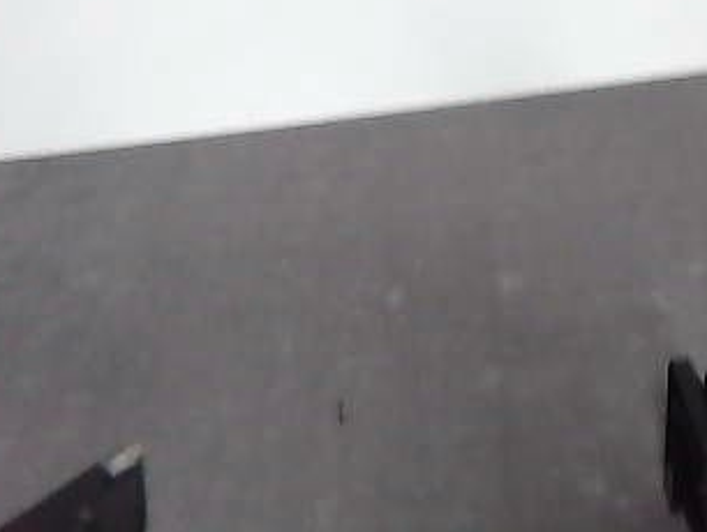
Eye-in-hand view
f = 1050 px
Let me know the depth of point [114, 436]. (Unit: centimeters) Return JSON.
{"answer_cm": 54.1}
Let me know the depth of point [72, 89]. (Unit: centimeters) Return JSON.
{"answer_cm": 74.9}
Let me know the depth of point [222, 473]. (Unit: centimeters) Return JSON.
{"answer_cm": 50.9}
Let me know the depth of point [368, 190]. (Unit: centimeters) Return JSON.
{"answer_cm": 67.6}
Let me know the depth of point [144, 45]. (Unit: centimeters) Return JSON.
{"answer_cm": 72.7}
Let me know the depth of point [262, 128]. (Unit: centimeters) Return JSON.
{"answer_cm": 75.9}
